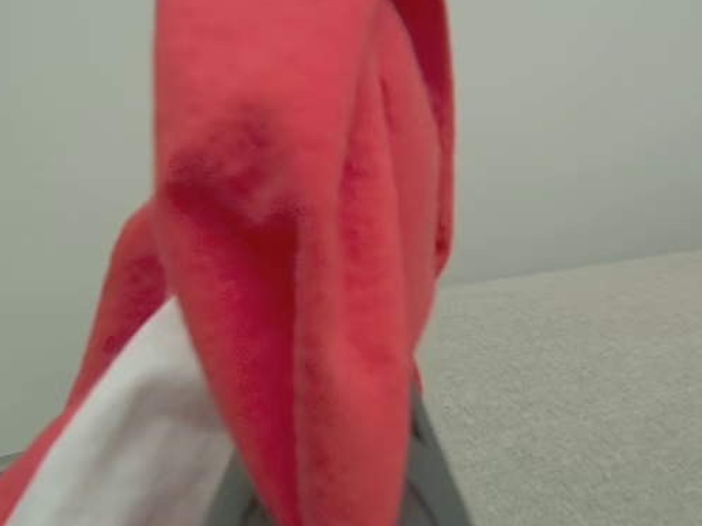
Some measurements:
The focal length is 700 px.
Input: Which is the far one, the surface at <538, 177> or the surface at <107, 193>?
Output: Comparing the surface at <107, 193> and the surface at <538, 177>, the more distant object is the surface at <538, 177>.
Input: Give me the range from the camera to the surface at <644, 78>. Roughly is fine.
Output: Looking through the camera, the surface at <644, 78> is about 879 mm away.
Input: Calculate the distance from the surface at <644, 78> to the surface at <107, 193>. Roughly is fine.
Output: The surface at <107, 193> lies at a distance from the surface at <644, 78> of about 658 mm.
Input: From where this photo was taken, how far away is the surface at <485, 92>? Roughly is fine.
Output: The surface at <485, 92> sits 803 mm from the camera.
